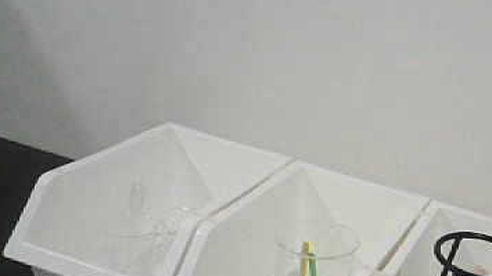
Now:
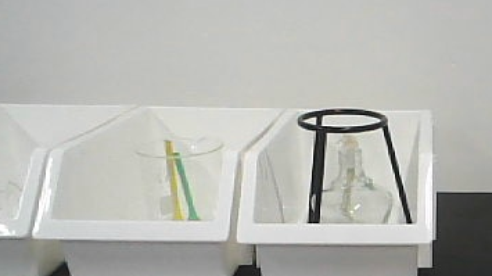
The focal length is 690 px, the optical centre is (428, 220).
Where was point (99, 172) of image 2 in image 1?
[239, 242]
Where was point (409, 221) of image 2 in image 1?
out of view
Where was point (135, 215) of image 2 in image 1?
[264, 275]
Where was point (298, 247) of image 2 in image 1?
out of view
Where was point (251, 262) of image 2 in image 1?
out of view
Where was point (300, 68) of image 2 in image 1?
[456, 154]
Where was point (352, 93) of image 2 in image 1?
out of view
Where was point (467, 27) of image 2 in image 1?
out of view
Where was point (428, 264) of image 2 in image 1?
out of view
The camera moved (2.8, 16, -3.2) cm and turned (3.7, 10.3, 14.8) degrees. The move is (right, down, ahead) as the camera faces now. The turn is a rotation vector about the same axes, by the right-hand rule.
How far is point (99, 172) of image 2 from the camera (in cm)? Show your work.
Same point in image 1: (239, 242)
Lens distortion: small
Without the rotation = (239, 242) rotated by (-3.7, -10.3, -14.8) degrees = (116, 357)
Shift in y = 357 - 172 = 185 px
Pixels from centre = 357 - 220 = 137 px
Depth = (focal length * move down - pixels from centre * move ahead) / shift = (690 * 16 - 137 * (-3.2)) / 185 = (11040 - (-438.4)) / 185 = 11478.4 / 185 = 62.0 cm
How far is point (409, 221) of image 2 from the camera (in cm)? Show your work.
Same point in image 1: out of view, so can't triangulate
Depth by eye ~ 66.2 cm
